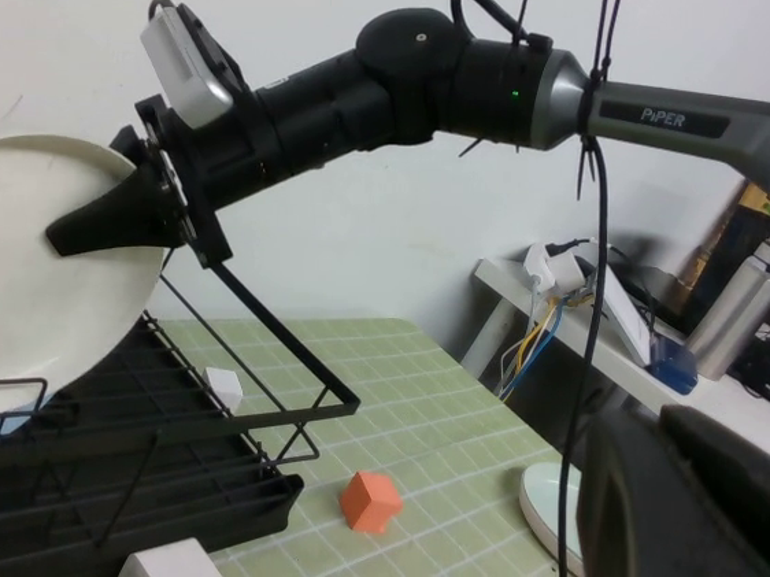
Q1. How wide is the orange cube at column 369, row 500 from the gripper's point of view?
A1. About 49 millimeters, judging by the image.

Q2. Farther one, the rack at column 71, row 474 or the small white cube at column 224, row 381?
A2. The farther one is the small white cube.

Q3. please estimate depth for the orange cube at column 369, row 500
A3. Roughly 760 millimeters from the viewpoint.

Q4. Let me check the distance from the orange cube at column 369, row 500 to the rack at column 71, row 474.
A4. ~275 millimeters

